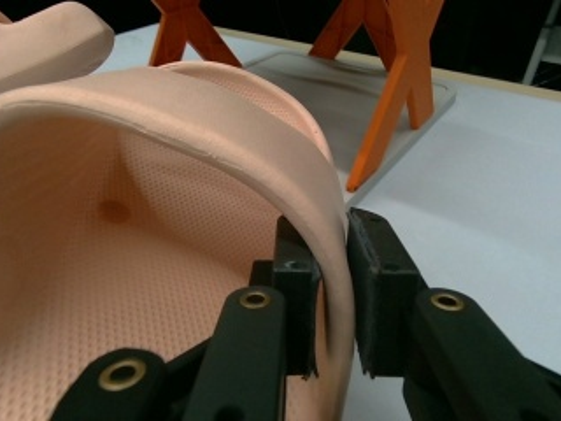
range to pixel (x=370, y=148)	24.8 cm
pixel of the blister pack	not in view
